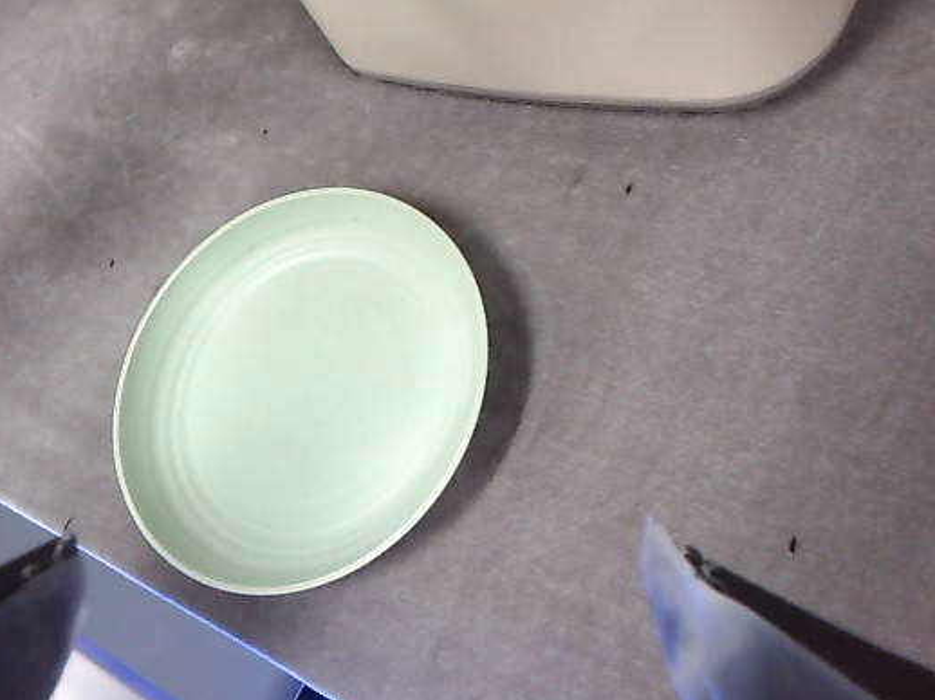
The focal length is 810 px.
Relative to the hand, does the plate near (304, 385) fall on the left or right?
left
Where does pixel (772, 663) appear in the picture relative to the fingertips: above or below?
below
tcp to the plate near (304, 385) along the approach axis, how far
0.26 m
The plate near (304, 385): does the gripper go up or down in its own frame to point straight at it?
down
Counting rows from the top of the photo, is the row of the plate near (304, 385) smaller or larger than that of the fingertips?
smaller
